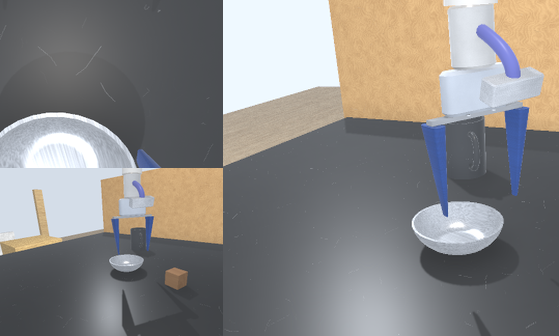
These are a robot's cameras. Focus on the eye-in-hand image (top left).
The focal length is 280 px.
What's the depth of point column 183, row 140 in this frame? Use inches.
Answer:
9.4 in.
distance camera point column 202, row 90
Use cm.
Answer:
23.3 cm.
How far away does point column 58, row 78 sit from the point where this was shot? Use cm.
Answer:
21.3 cm.
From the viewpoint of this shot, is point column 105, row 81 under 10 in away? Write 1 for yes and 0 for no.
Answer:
1
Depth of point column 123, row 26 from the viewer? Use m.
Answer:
0.214 m.
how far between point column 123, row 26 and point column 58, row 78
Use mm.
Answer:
61 mm.
